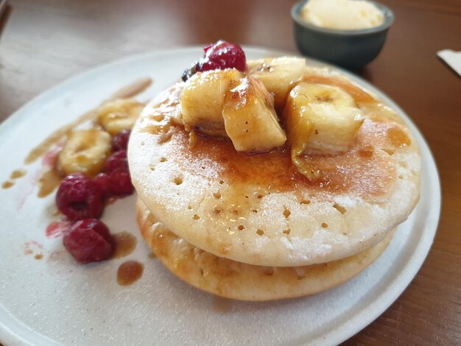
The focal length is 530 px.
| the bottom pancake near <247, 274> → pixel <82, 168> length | 11.6 centimetres. |
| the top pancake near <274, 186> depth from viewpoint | 21.4 centimetres. |
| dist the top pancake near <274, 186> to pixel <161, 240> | 5.8 centimetres. |
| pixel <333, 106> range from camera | 22.3 centimetres. |
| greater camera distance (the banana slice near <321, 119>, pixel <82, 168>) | Pixel <82, 168>. |
